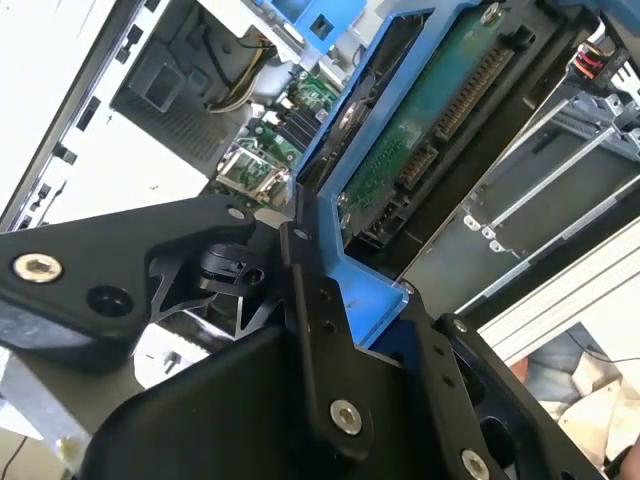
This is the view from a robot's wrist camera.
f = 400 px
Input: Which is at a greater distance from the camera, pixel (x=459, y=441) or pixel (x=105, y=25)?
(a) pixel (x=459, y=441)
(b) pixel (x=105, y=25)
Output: b
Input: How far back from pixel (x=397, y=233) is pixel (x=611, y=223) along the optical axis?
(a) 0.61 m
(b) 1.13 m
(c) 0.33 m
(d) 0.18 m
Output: d
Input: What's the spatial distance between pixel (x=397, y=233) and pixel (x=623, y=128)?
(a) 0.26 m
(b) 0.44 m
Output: a
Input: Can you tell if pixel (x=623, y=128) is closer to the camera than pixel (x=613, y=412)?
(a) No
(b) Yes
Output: b
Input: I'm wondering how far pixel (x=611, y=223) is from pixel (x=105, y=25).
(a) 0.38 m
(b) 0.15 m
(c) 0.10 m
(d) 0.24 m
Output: a
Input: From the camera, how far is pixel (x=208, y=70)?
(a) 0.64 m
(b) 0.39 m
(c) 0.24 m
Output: b
